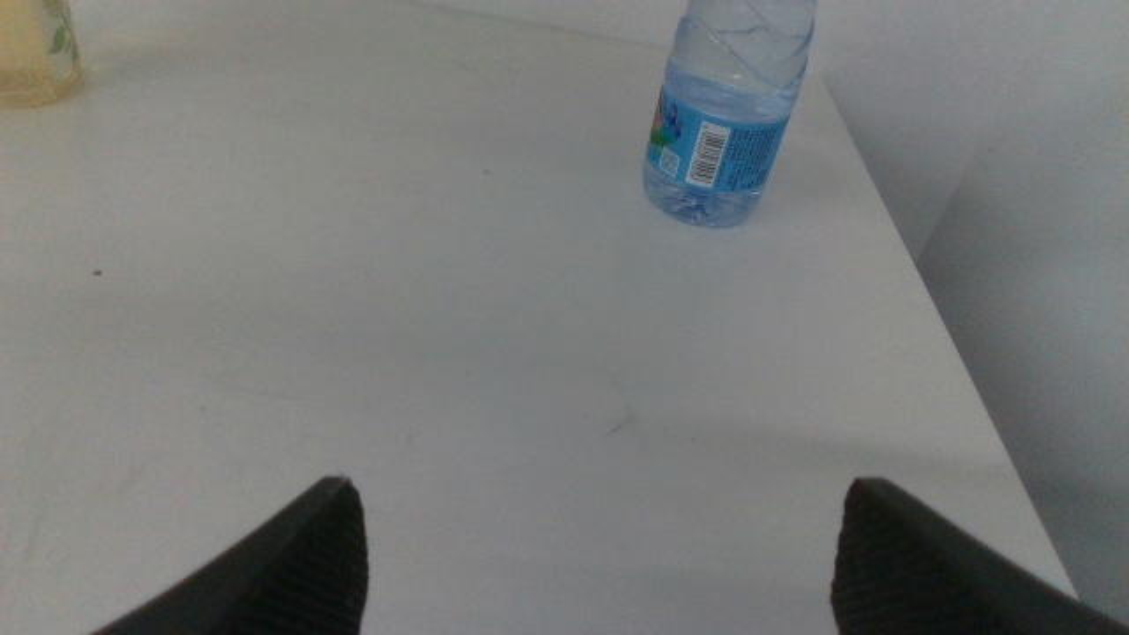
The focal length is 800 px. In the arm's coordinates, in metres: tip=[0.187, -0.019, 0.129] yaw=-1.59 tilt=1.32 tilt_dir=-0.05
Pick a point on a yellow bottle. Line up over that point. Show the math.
Yellow bottle: pixel (37, 32)
Where the gripper would land: below the picture
Error right in the picture ≈ -0.261 m
Error up in the picture ≈ 0.318 m
Picture right, in the arm's axes = (cos(yaw), sin(yaw)) = (cos(-1.59), sin(-1.59)) = (-0.019, -1.000)
Picture up, in the arm's axes = (-sin(yaw), cos(yaw)) = (1.000, -0.019)
Move = error right × picture right + error up × picture up = -0.261 × (-0.019, -1.000) + 0.318 × (1.000, -0.019) = (0.323, 0.255) m
Target = tip + move = (0.187, -0.019) + (0.323, 0.255) = (0.510, 0.236) m
Distance to move = √(0.323² + 0.255²) = 0.412 m
Lined up before the move (within 0.02 m)? 0.412 ≥ 0.02, so no
